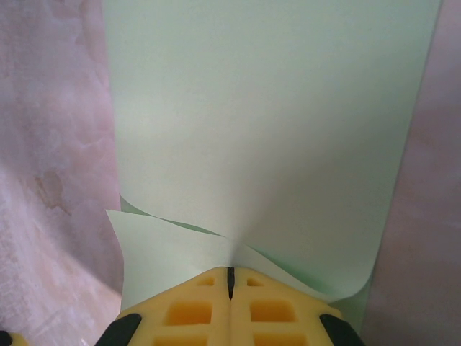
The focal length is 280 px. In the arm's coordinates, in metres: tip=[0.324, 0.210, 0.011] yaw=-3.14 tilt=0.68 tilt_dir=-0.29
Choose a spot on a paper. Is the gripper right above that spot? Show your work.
Paper: at (266, 130)
Spot straight below the gripper: (237, 279)
Gap right in the image ≈ 0.009 m
Gap up in the image ≈ 0.050 m
Image right, in the arm's axes = (cos(yaw), sin(yaw)) = (cos(-3.14), sin(-3.14)) = (-1.000, -0.002)
Image up, in the arm's axes = (-sin(yaw), cos(yaw)) = (0.002, -1.000)
Move = gap right × image right + gap up × image up = 0.009 × (-1.000, -0.002) + 0.050 × (0.002, -1.000) = (-0.009, -0.050) m
New position = tip + move = (0.324, 0.210) + (-0.009, -0.050) = (0.315, 0.160) m
Length of the move = √((-0.009)² + (-0.050)²) = 0.051 m
Lined up (within 0.02 m)? 0.051 ≥ 0.02, so no
